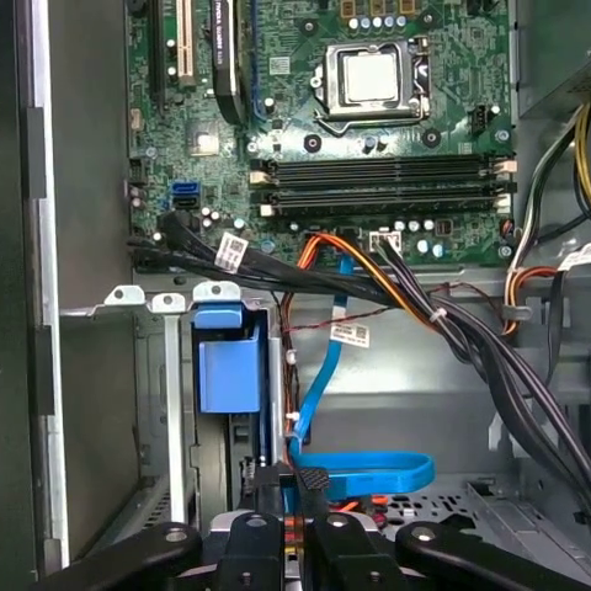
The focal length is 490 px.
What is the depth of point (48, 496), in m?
0.174
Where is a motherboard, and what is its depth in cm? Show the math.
Pixel: (288, 120)
Endpoints: (129, 133), (512, 133)
Size in the image = 512 − 129 = 383 px
True size ≈ 24.6 cm
Distance = focal length × true size / size in the image = 490 × 24.6 / 383 = 31.5 cm
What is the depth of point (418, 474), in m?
0.178
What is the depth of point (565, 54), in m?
0.260
